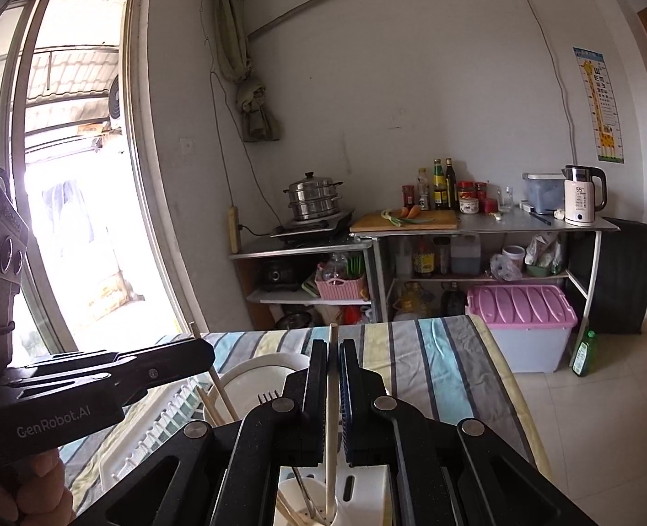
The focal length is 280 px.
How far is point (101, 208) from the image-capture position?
2.160 m

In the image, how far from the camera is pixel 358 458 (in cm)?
6.3

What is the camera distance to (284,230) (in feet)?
4.221

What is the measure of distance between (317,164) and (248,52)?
2.900 feet

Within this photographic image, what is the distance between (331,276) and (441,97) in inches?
42.69

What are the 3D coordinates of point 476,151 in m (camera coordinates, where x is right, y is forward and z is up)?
(0.770, 1.201, 0.578)

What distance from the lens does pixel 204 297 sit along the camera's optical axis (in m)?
1.248

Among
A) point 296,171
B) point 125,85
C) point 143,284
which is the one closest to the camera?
point 125,85

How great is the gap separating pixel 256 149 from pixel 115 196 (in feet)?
6.189

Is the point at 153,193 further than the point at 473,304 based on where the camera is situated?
No

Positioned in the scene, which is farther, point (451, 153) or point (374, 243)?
point (451, 153)

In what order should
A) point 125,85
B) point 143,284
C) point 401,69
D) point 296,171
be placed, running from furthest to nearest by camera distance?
point 143,284, point 296,171, point 401,69, point 125,85

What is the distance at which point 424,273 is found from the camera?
1397 mm

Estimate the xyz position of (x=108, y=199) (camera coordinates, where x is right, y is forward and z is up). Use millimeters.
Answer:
(-2217, 2228, 683)

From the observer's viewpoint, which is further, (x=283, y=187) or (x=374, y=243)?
(x=283, y=187)

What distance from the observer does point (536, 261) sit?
1118 mm

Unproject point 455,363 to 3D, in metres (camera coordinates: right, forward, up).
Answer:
(0.198, 0.372, -0.150)

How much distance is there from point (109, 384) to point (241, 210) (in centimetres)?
147.9

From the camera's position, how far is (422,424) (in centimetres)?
6.4

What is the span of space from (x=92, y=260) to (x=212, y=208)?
2154 millimetres

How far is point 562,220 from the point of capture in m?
0.850

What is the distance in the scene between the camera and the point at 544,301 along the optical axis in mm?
1011

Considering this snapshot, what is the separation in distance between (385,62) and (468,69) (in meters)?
0.444
